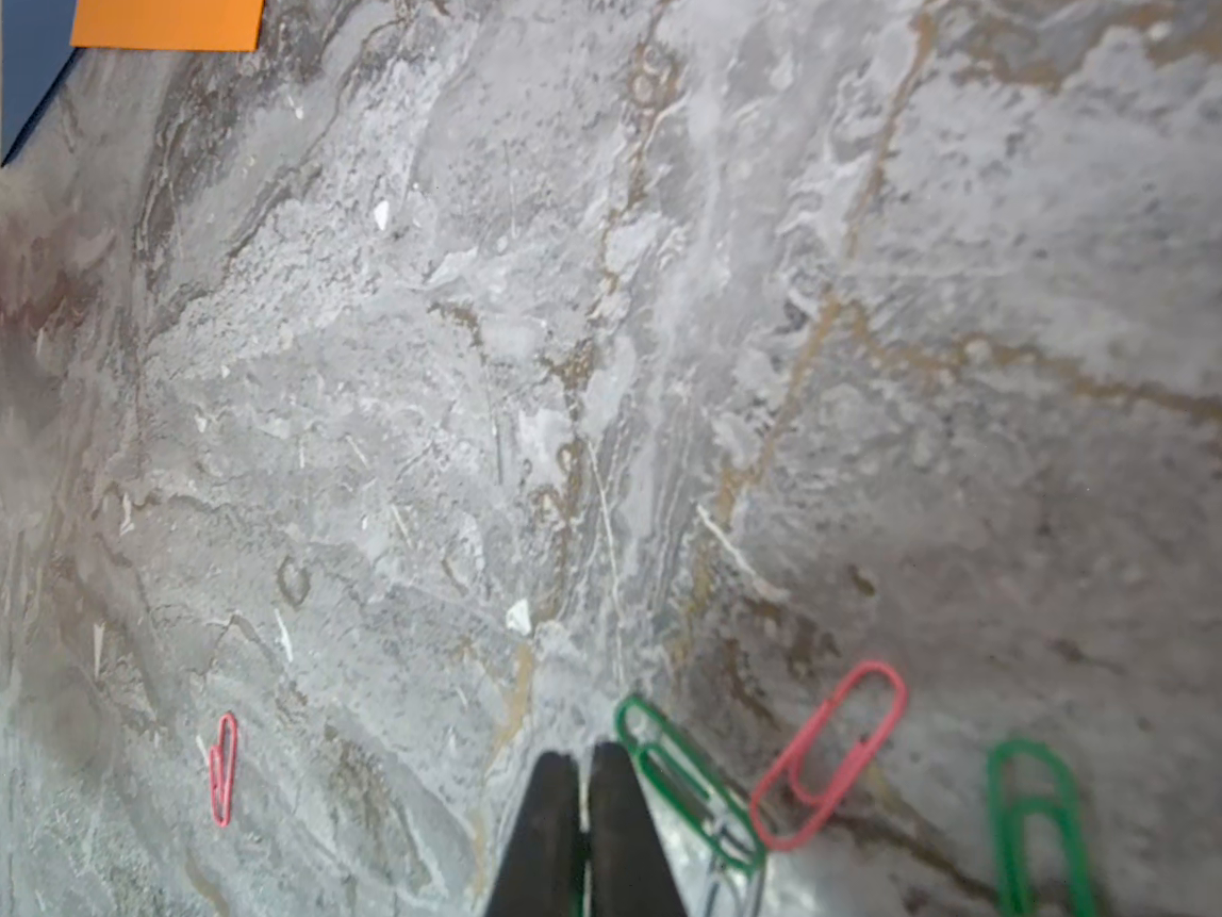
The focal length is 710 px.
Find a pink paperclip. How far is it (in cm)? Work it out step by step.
Location: (788, 766)
Endpoints: (763, 841), (891, 667)
Size in the image = √((891 − 763)² + (841 − 667)²) = 216 px
Real size ≈ 3.0 cm
Depth = focal length × real size / size in the image = 710 × 3.0 / 216 = 9.9 cm
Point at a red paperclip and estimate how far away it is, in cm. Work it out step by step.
Location: (227, 725)
Endpoints: (216, 823), (224, 714)
Size in the image = √((224 − 216)² + (823 − 714)²) = 109 px
Real size ≈ 2.8 cm
Depth = focal length × real size / size in the image = 710 × 2.8 / 109 = 18.2 cm
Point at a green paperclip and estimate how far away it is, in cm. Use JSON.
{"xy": [1007, 809], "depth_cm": 8.2}
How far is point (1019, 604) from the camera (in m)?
0.082
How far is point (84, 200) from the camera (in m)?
0.282
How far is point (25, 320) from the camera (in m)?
0.323
